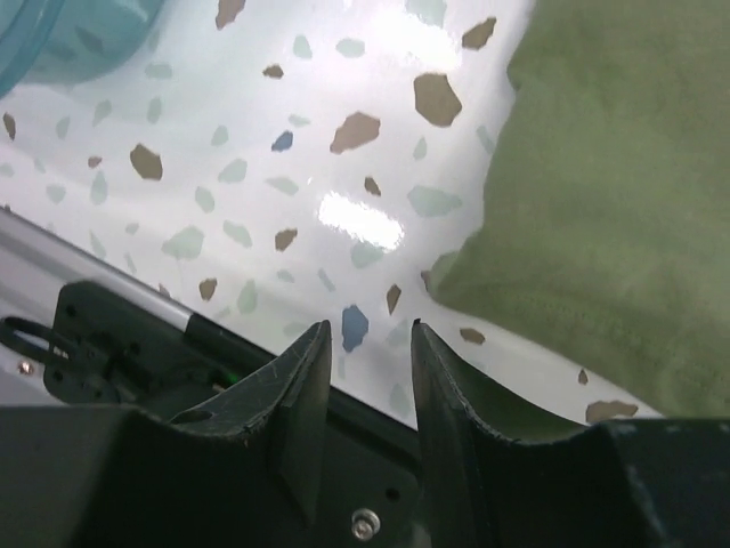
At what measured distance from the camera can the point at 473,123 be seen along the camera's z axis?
16.6 centimetres

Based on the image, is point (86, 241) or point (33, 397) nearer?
point (86, 241)

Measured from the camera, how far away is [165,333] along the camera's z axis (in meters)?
0.22

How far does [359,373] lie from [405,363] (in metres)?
0.02

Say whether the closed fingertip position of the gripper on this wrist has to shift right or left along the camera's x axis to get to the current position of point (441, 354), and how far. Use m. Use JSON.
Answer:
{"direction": "right", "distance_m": 0.018}

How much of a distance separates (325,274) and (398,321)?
0.04 m

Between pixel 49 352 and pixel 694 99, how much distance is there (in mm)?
303

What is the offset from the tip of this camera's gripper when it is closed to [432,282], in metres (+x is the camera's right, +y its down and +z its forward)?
(0.025, -0.017, 0.033)

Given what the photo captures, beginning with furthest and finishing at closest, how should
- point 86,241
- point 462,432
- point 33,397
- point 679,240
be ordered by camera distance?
point 33,397 > point 86,241 > point 679,240 > point 462,432

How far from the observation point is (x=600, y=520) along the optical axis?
33mm

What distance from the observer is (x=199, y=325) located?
0.22 meters

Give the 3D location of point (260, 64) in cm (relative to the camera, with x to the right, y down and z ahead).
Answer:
(-4.7, -8.9, 18.3)

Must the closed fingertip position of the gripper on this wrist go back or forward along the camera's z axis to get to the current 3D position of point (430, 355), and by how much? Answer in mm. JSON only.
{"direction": "back", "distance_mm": 38}

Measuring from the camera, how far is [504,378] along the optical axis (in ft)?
0.61

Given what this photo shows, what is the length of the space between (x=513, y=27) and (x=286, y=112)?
92 millimetres

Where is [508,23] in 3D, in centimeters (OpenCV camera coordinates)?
(4.7, -9.1, 15.6)

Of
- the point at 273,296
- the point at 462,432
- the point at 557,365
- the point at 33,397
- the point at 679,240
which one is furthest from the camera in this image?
the point at 33,397

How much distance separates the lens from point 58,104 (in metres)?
0.21

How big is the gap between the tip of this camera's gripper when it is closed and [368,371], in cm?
5.5

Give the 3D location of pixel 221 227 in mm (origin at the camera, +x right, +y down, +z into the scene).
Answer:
(-69, -24, 204)

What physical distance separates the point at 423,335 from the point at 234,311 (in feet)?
0.38

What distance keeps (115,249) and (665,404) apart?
0.26 m

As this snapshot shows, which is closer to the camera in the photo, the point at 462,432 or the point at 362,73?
the point at 462,432

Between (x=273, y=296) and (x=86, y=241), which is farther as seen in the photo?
(x=86, y=241)

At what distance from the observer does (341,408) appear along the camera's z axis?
0.20m

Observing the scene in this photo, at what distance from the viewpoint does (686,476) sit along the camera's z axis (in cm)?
3.1

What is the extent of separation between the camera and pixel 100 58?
6.84 inches
